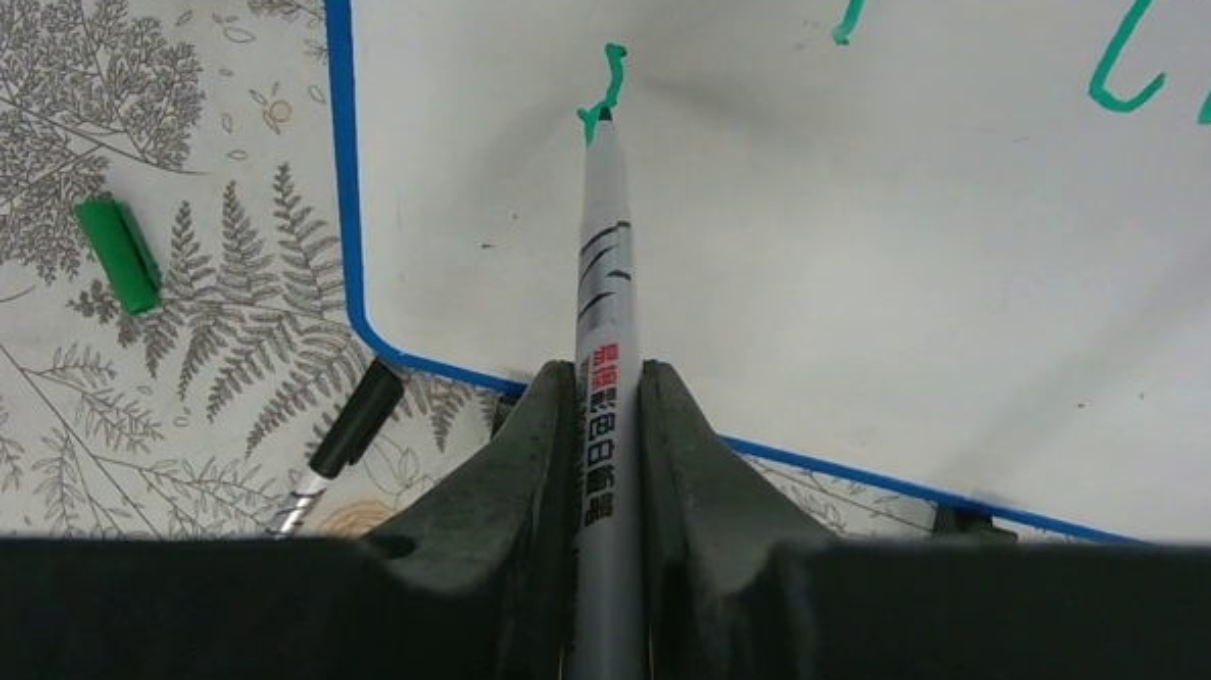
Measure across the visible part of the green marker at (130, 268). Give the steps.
Actual size ≈ 4.2 cm
Opposite edges: (96, 199), (151, 309)
Size in the image = √((151 - 96)² + (309 - 199)²) = 123 px
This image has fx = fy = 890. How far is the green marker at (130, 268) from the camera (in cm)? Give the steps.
Depth = focal length · actual size / size in the image = 890 · 4.2 / 123 = 30.4 cm
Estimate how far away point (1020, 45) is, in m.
0.175
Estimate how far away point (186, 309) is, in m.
0.307
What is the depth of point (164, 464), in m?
0.302
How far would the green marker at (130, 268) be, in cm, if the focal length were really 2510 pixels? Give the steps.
Depth = focal length · actual size / size in the image = 2510 · 4.2 / 123 = 85.7 cm
